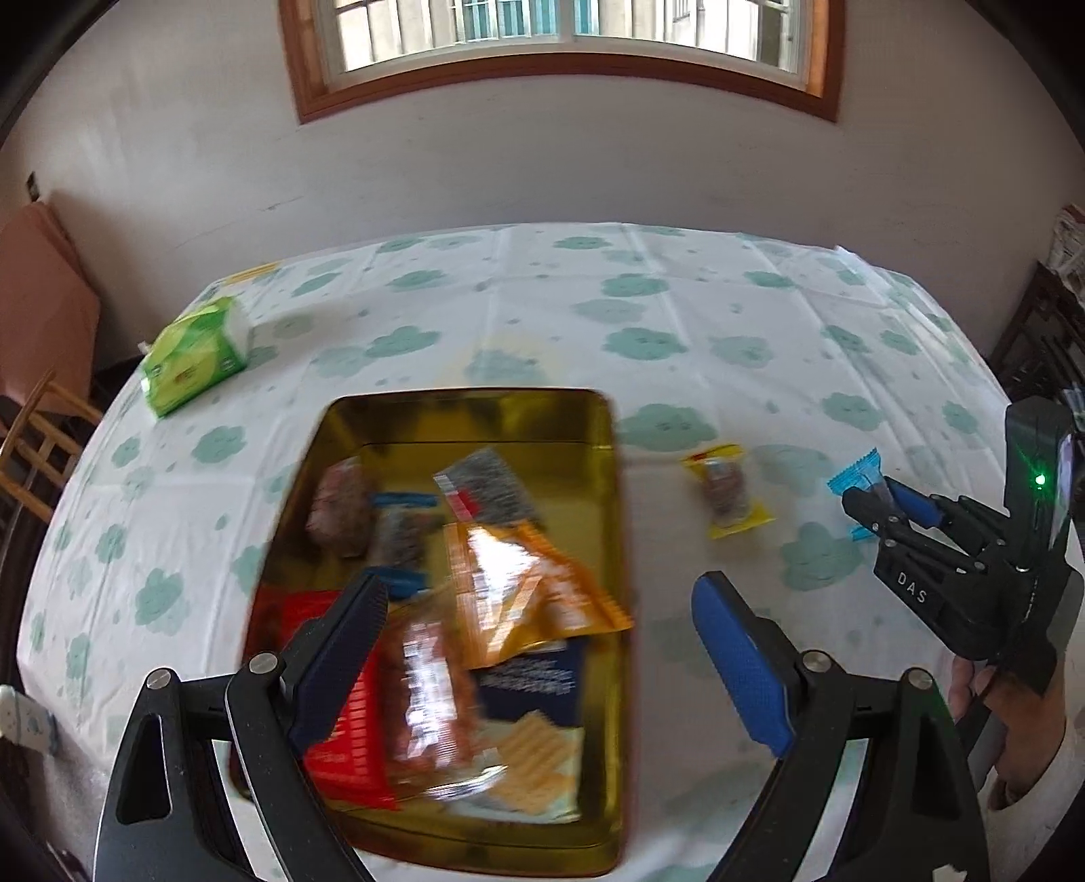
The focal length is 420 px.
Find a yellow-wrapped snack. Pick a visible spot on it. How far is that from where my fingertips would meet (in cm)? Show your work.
Where the fingertips would meet: pixel (539, 570), depth: about 13.1 cm
Yellow-wrapped snack: pixel (521, 595), depth: about 17.0 cm
Forward = object depth - fingertip depth = 17.0 - 13.1 = 3.9 cm
Right of the fingertips: about -0.7 cm
Down from the fingertips: about 2.2 cm
Straight-line distance = sqrt(forward^2 + right^2 + down^2) = sqrt(3.9^2 + (-0.7)^2 + 2.2^2) = 4.5 cm
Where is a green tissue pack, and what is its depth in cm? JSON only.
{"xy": [197, 350], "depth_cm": 31.0}
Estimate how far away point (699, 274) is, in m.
0.407
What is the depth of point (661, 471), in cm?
25.6
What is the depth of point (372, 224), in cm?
104.7
